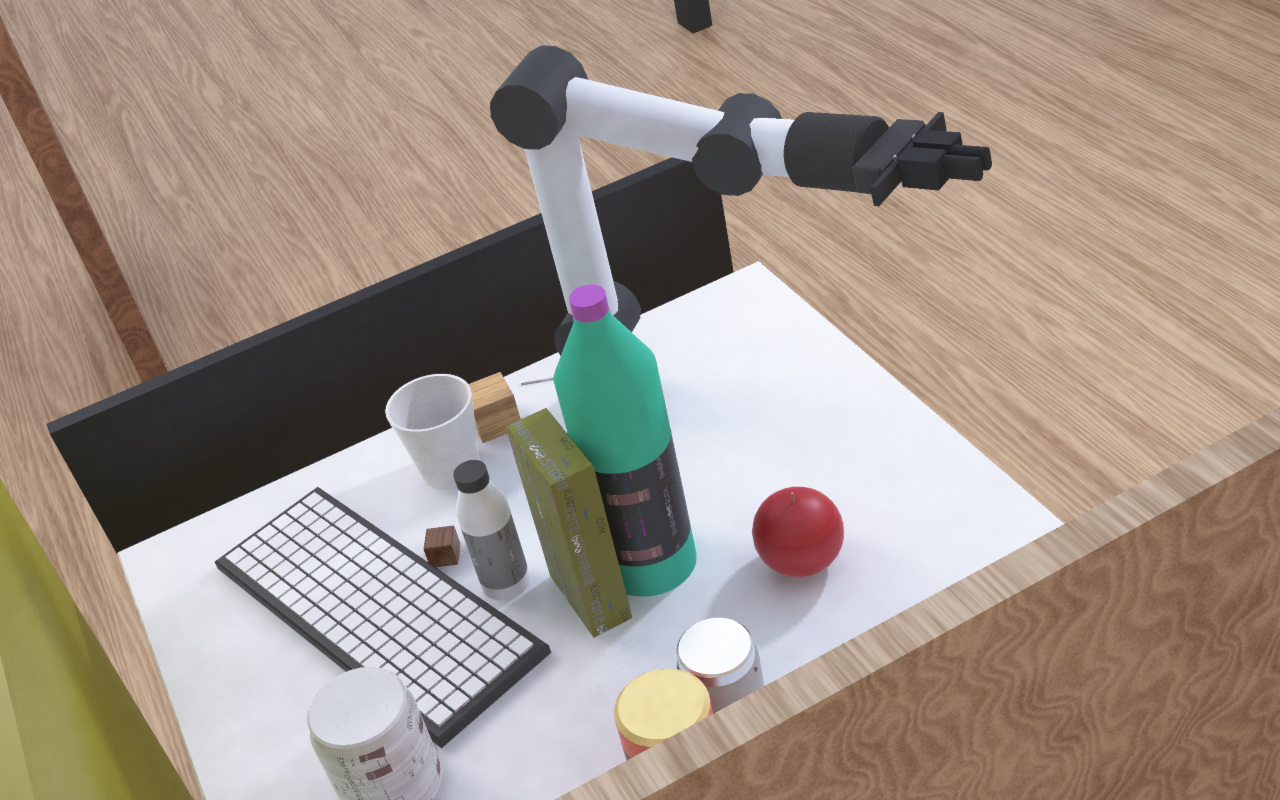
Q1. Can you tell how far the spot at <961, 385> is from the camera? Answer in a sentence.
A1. It's about 247 centimeters away.

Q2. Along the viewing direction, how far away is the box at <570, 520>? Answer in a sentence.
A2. It's roughly 127 centimeters from the lens.

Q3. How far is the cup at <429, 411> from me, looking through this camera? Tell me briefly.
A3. Roughly 156 centimeters.

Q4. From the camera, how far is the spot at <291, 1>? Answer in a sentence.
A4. It's 414 centimeters away.

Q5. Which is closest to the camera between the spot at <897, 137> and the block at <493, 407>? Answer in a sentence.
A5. The nearer one is the spot at <897, 137>.

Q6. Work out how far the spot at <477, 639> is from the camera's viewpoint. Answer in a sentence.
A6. The spot at <477, 639> sits about 135 centimeters away.

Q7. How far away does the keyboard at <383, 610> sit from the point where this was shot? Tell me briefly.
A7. 140 centimeters.

